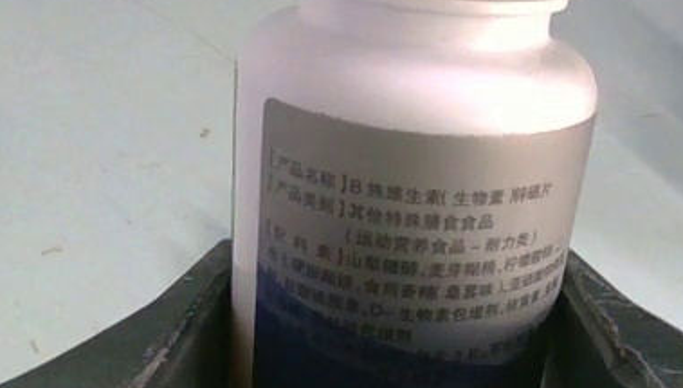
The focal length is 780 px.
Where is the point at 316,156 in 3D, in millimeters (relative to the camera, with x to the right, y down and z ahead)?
(-3, -5, 95)

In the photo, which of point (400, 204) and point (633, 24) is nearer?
point (400, 204)

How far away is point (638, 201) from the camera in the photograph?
39.5cm

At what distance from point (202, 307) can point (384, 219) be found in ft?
0.105

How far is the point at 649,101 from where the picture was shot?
1.405ft

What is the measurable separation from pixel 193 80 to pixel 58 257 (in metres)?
0.100

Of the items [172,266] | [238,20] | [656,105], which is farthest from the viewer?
[656,105]

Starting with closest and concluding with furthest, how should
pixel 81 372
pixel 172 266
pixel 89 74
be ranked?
pixel 81 372 < pixel 172 266 < pixel 89 74

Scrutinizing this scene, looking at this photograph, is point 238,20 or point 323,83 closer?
point 323,83

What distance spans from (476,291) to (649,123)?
0.362 m

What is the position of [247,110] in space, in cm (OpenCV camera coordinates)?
(-1.2, -1.1, 10.3)

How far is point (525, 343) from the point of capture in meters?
0.107

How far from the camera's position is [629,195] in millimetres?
395

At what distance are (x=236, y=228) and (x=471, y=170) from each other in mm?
37

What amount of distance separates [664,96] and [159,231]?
291 mm

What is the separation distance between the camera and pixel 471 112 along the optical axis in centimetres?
8.9

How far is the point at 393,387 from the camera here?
4.03 inches

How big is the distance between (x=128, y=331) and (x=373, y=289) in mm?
32

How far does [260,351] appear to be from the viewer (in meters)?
0.111

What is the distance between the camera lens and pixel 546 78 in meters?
0.093

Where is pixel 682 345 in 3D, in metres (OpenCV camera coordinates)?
(0.041, 0.018, 0.091)

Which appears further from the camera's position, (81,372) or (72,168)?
(72,168)

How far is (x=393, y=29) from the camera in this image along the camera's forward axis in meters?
0.091
